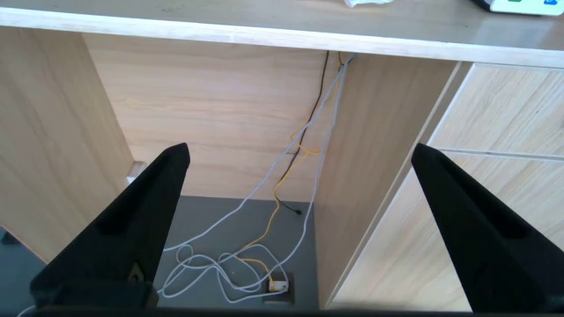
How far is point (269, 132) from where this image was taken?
1103mm

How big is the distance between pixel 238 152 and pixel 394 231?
72.9 cm

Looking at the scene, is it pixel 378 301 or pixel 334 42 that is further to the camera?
pixel 378 301

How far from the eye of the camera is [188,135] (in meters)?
1.12

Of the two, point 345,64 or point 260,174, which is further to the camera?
point 260,174

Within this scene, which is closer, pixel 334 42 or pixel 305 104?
pixel 334 42

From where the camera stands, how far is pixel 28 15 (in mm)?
250

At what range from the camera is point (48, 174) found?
79.2 centimetres

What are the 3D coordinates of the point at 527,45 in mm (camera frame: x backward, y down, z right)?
(-280, -115, 232)

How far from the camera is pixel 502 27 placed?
312mm

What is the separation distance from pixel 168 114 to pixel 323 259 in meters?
0.78

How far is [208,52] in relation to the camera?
0.89 metres

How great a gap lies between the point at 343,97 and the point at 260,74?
0.891 ft

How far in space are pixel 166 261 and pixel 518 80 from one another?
4.088 feet

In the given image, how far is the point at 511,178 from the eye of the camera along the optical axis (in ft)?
1.33

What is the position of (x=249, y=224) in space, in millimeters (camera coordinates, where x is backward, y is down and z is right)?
(-1319, 263, -153)

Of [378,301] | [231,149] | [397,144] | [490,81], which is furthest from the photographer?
[231,149]

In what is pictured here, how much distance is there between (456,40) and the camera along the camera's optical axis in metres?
0.27

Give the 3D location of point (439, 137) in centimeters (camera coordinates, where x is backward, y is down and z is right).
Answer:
(-40.6, -3.9, 21.5)

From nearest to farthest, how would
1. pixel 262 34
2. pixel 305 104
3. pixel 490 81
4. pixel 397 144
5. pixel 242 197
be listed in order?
pixel 262 34
pixel 490 81
pixel 397 144
pixel 305 104
pixel 242 197

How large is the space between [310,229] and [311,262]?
0.492ft

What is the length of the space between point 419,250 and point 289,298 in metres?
0.64

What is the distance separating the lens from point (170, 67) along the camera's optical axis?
92.3 cm
